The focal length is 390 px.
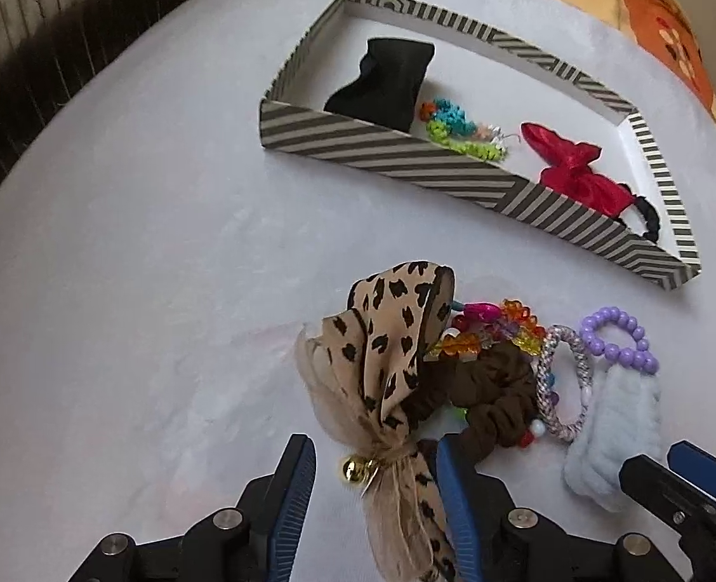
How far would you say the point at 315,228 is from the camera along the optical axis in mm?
201

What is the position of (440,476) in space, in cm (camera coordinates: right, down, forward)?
(2.4, 5.4, 10.2)

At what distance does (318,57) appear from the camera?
26.4cm

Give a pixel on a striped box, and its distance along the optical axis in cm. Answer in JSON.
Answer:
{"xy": [441, 169], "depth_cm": 20.9}

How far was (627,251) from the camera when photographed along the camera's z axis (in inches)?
8.81

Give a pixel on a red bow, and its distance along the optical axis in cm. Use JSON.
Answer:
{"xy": [565, 163], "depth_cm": 25.2}

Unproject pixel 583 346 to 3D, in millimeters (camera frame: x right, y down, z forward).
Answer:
(122, 27, 185)

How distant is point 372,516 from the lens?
13.7cm

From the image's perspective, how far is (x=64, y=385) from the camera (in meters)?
0.142

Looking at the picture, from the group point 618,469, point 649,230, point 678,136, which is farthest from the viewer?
point 678,136

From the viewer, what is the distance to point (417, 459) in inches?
5.59

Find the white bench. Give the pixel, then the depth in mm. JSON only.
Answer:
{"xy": [124, 300], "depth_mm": 165}

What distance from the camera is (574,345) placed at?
0.183 m

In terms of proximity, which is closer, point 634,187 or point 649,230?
point 649,230

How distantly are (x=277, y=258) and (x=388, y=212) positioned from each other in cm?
6.7

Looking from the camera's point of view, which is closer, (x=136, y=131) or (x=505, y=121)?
(x=136, y=131)

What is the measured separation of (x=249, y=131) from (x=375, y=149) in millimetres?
81

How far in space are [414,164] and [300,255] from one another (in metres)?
0.082

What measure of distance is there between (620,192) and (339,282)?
0.696ft

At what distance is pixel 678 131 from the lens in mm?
365
